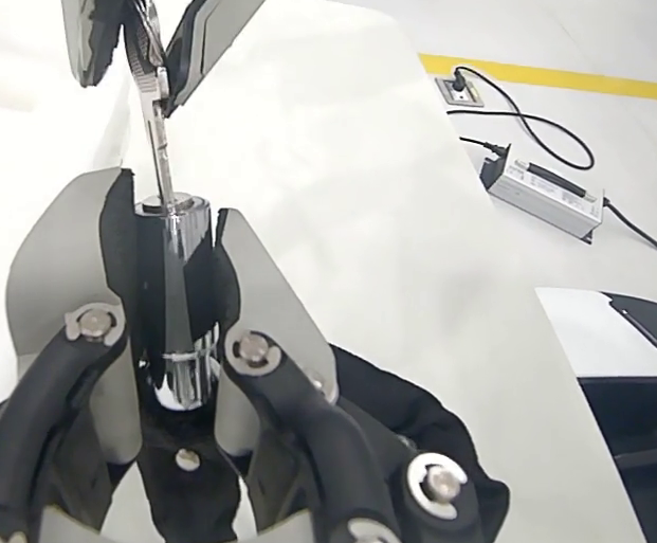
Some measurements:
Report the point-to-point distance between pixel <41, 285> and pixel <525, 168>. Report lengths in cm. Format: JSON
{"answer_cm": 139.9}

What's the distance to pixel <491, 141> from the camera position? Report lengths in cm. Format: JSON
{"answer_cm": 150.9}

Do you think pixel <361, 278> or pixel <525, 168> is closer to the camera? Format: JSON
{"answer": "pixel <361, 278>"}

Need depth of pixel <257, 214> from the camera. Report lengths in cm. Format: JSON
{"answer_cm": 33.2}

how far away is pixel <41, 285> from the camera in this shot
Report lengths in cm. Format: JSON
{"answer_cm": 8.9}

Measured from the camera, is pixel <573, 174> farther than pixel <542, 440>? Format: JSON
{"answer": true}

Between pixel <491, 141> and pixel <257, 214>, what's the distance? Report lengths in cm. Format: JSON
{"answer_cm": 131.1}

